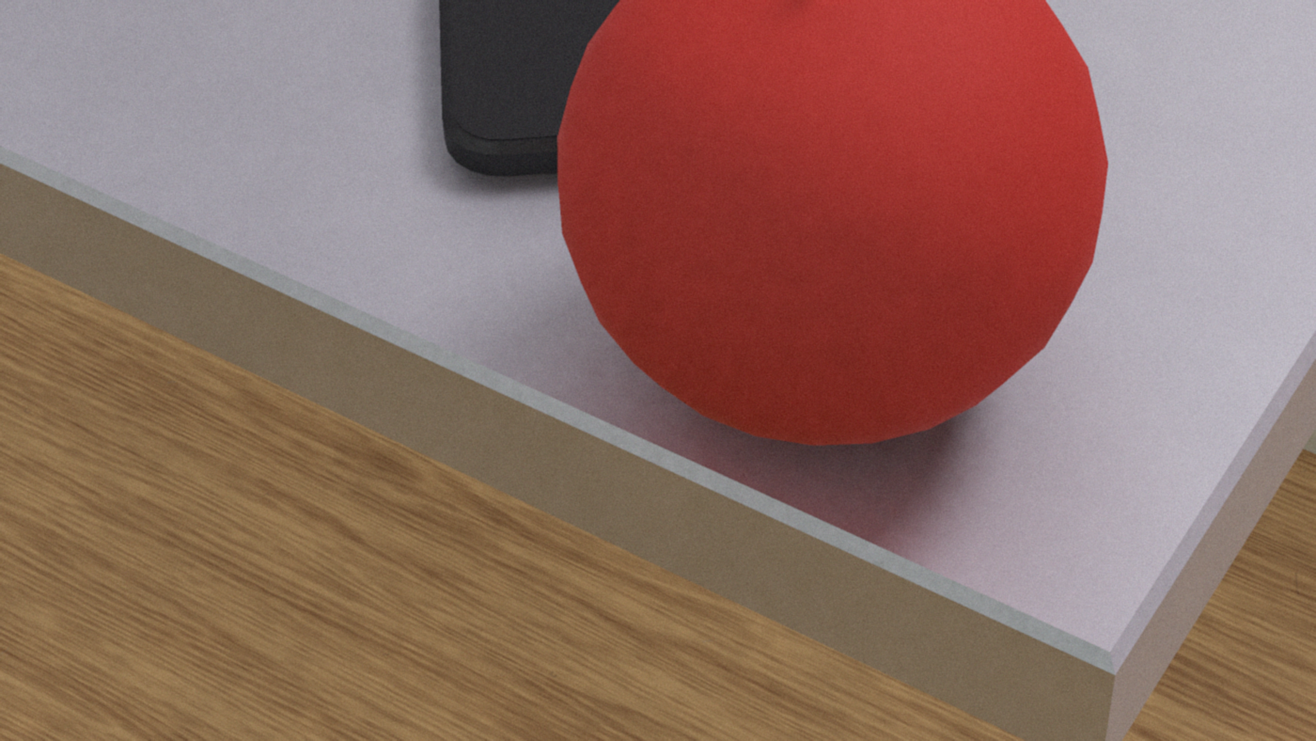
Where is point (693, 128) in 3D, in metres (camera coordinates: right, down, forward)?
(0.005, -0.034, 0.392)

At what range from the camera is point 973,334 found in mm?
399

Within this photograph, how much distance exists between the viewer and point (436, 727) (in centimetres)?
153.7

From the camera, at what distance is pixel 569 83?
48.7 centimetres

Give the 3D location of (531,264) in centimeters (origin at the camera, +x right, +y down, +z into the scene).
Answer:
(-2.1, -1.8, 46.9)

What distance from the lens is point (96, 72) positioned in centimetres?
50.5

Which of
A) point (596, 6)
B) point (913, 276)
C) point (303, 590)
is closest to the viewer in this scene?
point (913, 276)

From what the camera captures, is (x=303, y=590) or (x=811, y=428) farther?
(x=303, y=590)

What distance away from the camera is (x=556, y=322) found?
0.460 metres

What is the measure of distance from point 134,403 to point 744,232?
4.452 ft

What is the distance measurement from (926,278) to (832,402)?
0.025 metres

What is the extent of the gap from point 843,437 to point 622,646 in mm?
1163

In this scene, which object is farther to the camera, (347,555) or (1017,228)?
(347,555)

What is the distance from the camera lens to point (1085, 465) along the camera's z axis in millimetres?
436

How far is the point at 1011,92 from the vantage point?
394 millimetres

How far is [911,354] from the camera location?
397mm

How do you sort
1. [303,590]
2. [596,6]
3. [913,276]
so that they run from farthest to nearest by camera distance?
[303,590] → [596,6] → [913,276]

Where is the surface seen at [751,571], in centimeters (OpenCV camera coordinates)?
(1.5, 3.2, 44.6)

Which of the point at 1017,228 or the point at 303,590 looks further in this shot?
the point at 303,590

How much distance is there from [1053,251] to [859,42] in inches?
1.65

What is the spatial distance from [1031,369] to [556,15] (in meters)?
0.112

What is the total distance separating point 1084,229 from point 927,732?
1.140m

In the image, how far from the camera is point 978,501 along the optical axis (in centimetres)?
43.1
